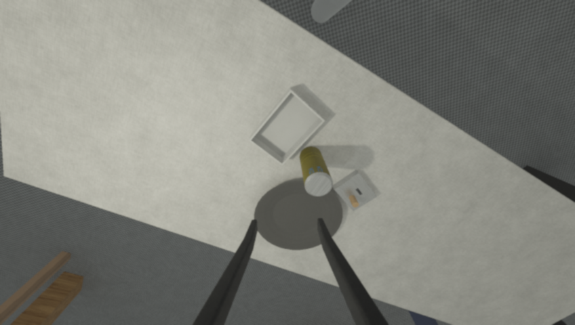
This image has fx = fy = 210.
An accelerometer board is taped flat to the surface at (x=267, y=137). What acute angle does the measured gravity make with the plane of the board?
About 90 deg.

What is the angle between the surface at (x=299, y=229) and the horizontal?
About 0 deg.

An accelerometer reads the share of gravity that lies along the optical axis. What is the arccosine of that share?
About 26 deg.

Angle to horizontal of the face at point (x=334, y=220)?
About 21 deg.

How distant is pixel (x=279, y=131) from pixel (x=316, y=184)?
About 6.3 in.

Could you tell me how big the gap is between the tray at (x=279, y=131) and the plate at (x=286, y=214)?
About 2.2 in.

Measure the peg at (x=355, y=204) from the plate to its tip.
About 1.2 in.

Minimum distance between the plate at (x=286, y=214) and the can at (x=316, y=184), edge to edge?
About 1.3 in.

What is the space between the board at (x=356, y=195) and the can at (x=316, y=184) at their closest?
About 3.1 in.

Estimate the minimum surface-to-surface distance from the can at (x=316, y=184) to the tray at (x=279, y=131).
About 0.8 in.

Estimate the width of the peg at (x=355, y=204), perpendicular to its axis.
About 0.6 in.

